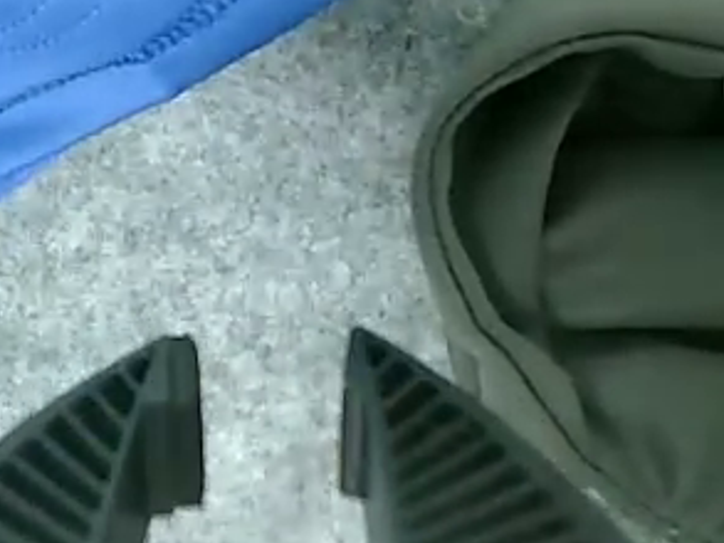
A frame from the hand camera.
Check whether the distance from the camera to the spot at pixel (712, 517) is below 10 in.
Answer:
Yes
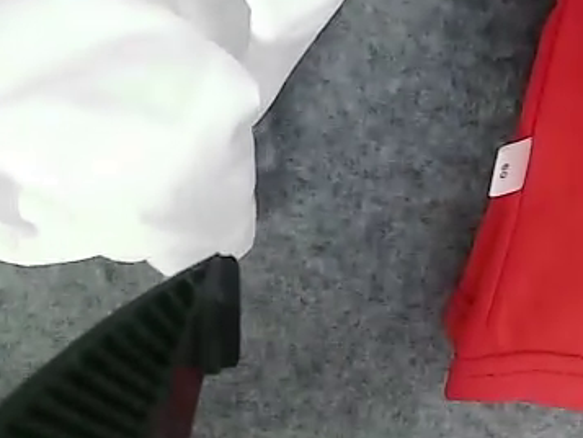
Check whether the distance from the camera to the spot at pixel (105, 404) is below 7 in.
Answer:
Yes
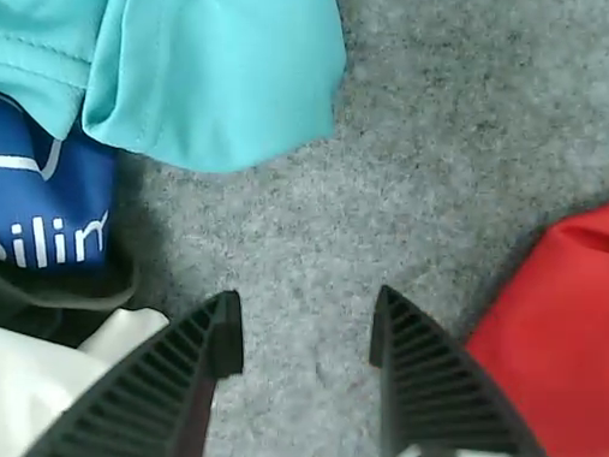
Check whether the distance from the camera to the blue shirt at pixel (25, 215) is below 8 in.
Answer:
Yes
